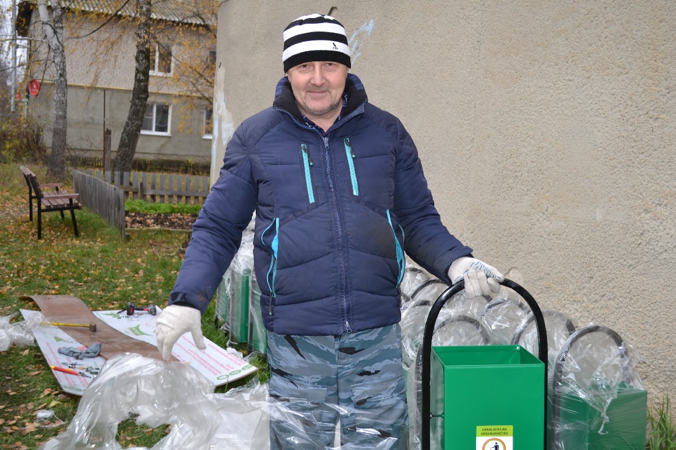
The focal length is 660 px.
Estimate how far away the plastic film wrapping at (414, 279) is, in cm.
396.9
